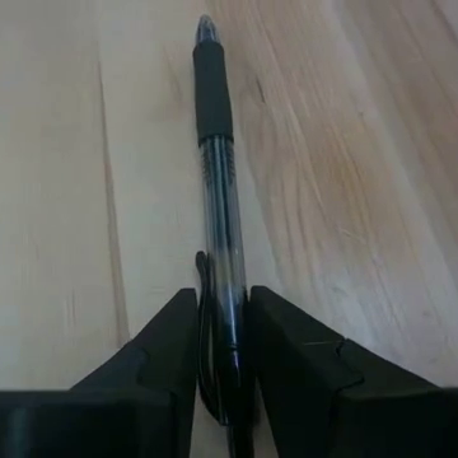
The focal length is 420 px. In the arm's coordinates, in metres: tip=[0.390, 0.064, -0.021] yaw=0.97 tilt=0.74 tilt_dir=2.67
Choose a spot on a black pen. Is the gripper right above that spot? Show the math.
Black pen: at (224, 374)
Where the gripper would land: (223, 301)
Offset right in the picture ≈ -0.001 m
Offset up in the picture ≈ -0.019 m
Picture right, in the arm's axes = (cos(yaw), sin(yaw)) = (cos(0.97), sin(0.97)) = (0.565, 0.825)
Picture up, in the arm's axes = (-sin(yaw), cos(yaw)) = (-0.825, 0.565)
Move = offset right × picture right + offset up × picture up = -0.001 × (0.565, 0.825) + (-0.019) × (-0.825, 0.565) = (0.015, -0.012) m
Goal = tip + move = (0.390, 0.064) + (0.015, -0.012) = (0.405, 0.052) m
Length of the move = √(0.015² + (-0.012)²) = 0.019 m
Lined up (within 0.02 m)? 0.019 < 0.02, so yes
